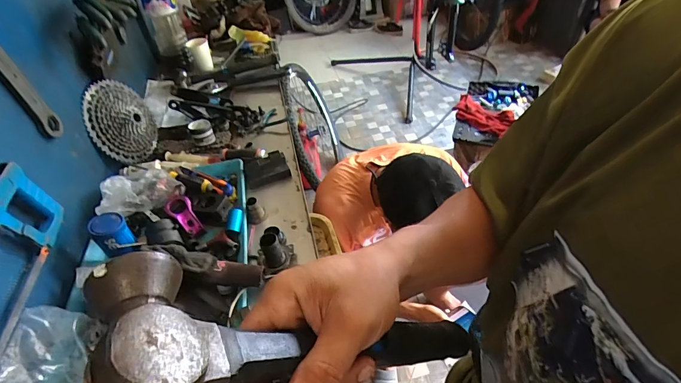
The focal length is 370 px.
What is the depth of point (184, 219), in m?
0.719
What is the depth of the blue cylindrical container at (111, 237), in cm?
66.1
